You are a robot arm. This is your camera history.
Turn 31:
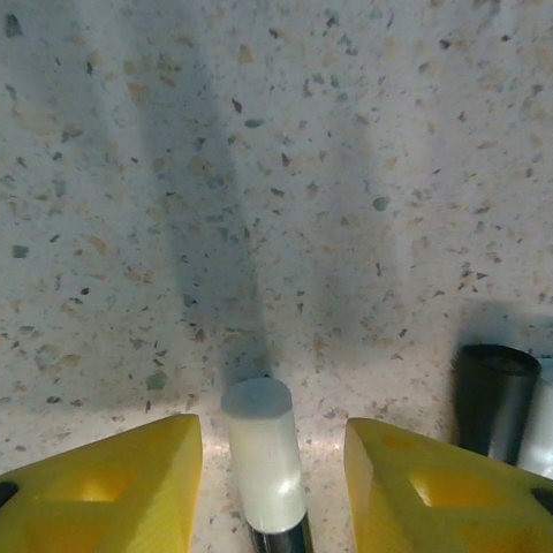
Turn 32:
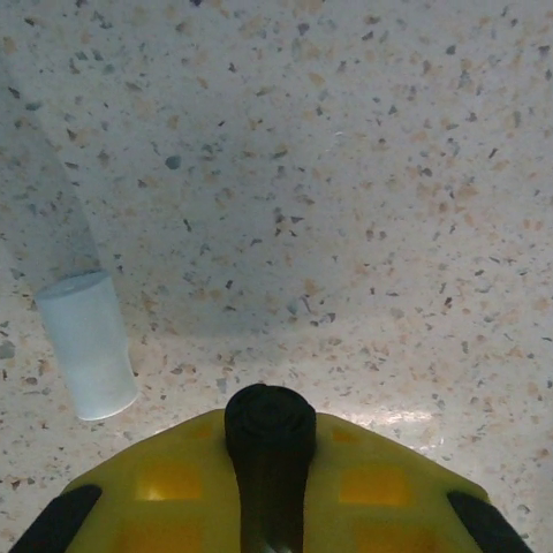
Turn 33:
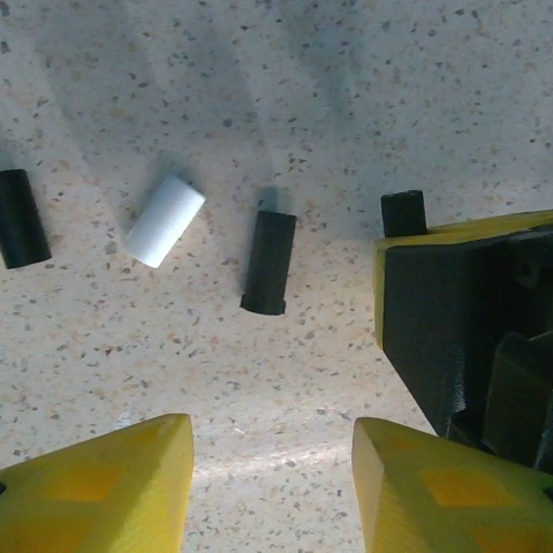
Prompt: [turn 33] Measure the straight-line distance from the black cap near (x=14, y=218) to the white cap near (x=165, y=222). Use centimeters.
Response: The distance from the black cap near (x=14, y=218) to the white cap near (x=165, y=222) is 4.8 cm.

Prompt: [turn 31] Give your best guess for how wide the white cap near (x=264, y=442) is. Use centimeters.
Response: Width-wise, the white cap near (x=264, y=442) comes in at 1.4 cm.

